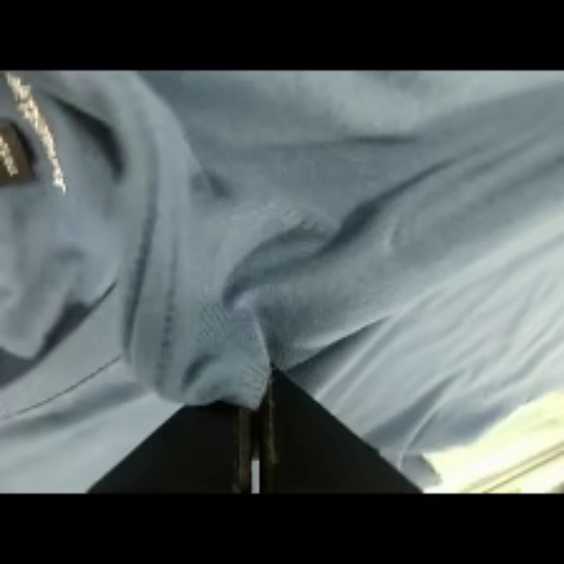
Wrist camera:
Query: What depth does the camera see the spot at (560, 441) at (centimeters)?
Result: Roughly 56.0 cm.
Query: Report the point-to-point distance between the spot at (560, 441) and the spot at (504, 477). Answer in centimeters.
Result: Roughly 6.4 cm.
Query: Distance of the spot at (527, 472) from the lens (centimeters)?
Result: Roughly 57.1 cm.
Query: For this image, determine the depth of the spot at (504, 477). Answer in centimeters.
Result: Roughly 54.8 cm.
